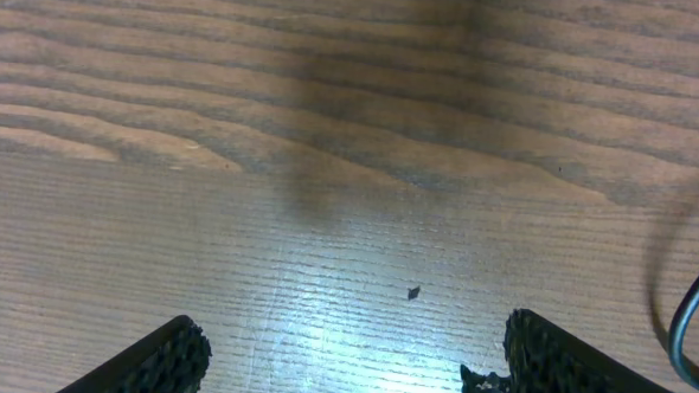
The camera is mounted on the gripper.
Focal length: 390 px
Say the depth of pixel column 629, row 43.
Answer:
Close to 0.156m.
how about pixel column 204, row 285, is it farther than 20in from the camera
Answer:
No.
